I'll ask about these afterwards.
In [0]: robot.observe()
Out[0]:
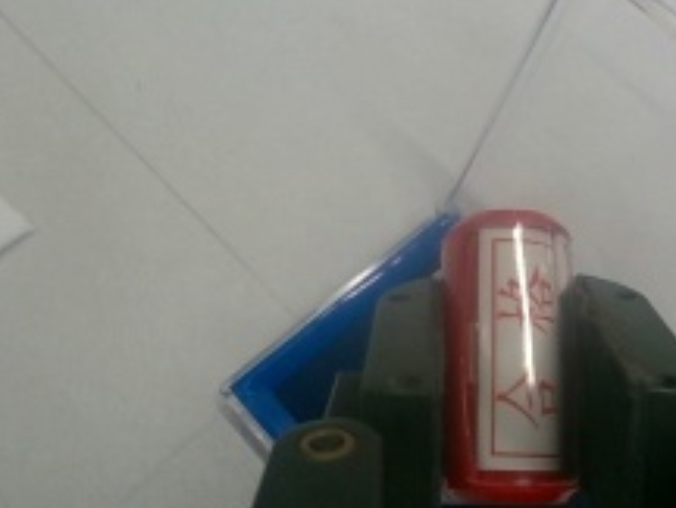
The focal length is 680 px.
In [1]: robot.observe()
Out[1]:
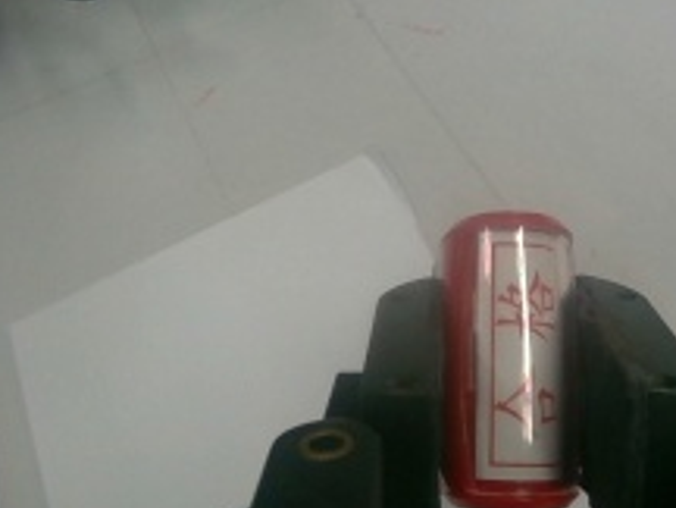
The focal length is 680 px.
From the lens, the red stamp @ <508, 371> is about 91mm away.
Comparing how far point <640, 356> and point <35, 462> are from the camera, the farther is point <35, 462>.
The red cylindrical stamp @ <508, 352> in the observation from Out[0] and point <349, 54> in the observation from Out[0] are 184mm apart.
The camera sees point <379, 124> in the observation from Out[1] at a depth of 285mm.
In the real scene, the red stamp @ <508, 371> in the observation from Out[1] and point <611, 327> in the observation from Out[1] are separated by 16mm, point to point.
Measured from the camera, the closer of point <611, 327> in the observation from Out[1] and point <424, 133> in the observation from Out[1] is point <611, 327> in the observation from Out[1].
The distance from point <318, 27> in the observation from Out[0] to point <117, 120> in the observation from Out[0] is 78mm.
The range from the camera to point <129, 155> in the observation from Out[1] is 304mm.
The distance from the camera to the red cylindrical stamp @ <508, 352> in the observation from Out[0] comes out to 93mm.
